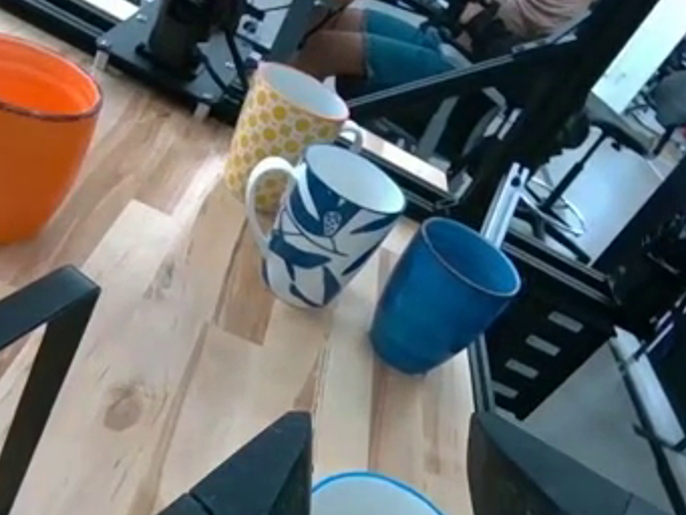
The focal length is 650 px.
Which side of the fingers is the white patterned mug located at (343, 200) on, and how far over? In centimetres, please.
Answer: 1.0 left
From the fingertips, how far forward (along the gripper axis) is the white patterned mug located at (343, 200)? In centimetres, please. Leave out the unit.
Answer: 35.6
